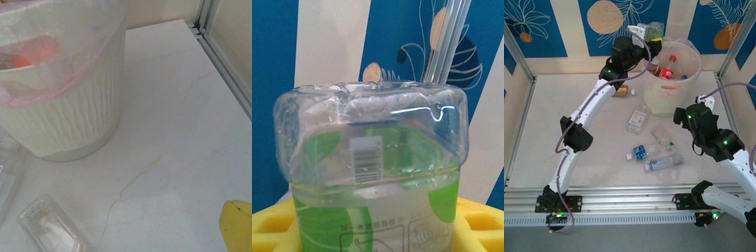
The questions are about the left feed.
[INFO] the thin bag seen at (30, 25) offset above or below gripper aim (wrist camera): up 6.1 cm
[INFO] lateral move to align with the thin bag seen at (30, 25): left 5.6 cm
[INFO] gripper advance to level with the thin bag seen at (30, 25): 12.5 cm
